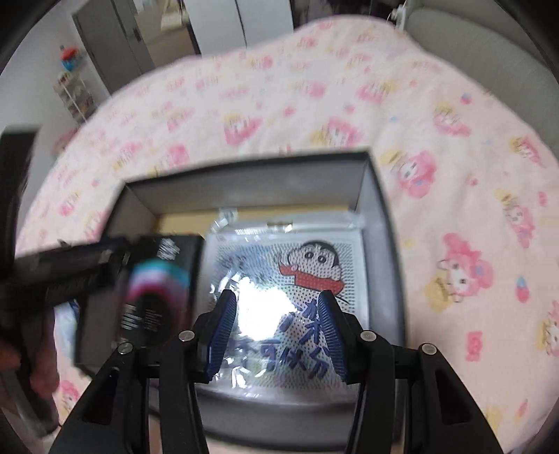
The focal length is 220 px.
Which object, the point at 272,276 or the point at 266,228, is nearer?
the point at 272,276

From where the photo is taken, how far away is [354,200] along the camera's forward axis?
0.242m

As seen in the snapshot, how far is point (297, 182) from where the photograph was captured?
0.223 metres

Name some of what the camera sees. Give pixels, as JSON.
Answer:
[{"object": "clear-wrapped cartoon packet", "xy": [314, 265]}]

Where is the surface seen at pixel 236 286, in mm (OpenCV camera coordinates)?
(-40, 47, 209)

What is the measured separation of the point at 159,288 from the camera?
0.707 feet

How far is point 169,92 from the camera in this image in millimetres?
566

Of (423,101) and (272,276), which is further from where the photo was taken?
(423,101)

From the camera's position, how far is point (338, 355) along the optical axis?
7.9 centimetres

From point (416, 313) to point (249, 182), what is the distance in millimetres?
227

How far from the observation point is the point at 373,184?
179mm

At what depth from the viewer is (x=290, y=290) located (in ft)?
0.651

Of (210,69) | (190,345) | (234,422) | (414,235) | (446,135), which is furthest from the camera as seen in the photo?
(210,69)

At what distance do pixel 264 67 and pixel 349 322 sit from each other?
0.757 meters

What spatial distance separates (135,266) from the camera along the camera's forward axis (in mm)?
233

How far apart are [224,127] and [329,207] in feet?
0.939

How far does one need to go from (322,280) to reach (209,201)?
0.164 m

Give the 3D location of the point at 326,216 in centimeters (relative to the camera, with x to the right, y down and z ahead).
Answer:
(5.6, -2.5, 23.5)
